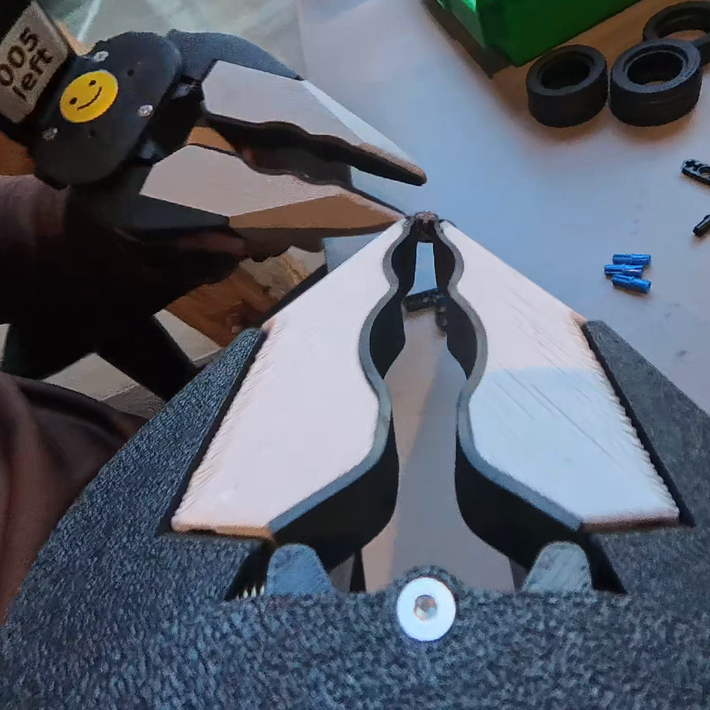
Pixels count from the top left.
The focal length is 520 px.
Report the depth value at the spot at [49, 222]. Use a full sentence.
In this image, the depth of the spot at [49, 222] is roughly 332 mm.
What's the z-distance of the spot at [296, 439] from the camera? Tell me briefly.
The spot at [296, 439] is at a depth of 78 mm.
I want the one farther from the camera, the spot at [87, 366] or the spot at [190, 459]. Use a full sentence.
For the spot at [87, 366] versus the spot at [190, 459], the deeper object is the spot at [87, 366].
